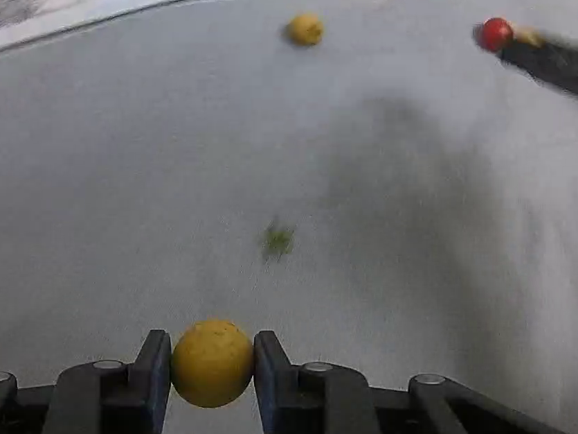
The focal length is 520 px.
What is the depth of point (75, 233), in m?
0.307
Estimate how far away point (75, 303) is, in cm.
28.6
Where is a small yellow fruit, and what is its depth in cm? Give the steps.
Position in the image: (212, 360)
Edges: (212, 319), (212, 407)
Apparent size = 407 − 319 = 88 px
Physical size ≈ 2.3 cm
Distance from the camera = focal length × physical size / apparent size = 520 × 2.3 / 88 = 13.6 cm
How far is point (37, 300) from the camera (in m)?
0.285
